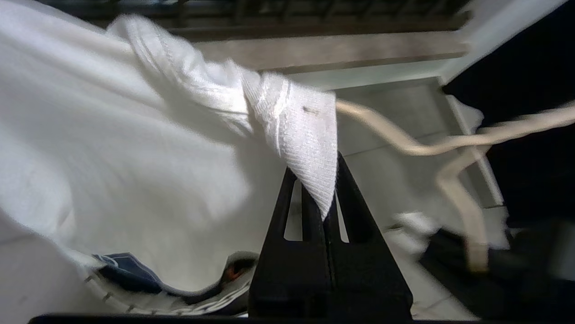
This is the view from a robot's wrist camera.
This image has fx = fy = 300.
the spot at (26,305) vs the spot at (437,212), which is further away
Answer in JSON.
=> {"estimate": "spot at (437,212)"}
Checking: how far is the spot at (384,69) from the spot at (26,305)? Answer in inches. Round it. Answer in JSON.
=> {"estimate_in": 50}
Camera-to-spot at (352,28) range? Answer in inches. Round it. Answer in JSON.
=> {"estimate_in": 35}
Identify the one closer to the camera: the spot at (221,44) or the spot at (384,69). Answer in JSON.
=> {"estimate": "spot at (221,44)"}
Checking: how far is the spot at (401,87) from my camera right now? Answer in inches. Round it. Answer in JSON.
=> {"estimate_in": 52}
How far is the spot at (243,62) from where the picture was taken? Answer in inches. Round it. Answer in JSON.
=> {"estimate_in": 30}
